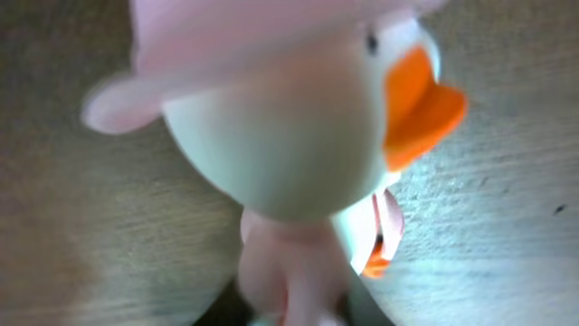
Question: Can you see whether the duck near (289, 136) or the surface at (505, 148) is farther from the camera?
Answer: the surface at (505, 148)

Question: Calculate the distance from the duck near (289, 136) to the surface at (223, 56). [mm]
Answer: around 22 millimetres

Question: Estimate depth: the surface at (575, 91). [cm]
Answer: around 9.7 centimetres

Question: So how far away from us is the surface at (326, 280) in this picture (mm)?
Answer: around 73 millimetres

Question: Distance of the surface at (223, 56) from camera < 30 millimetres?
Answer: no

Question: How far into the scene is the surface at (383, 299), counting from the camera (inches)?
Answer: around 5.8 inches

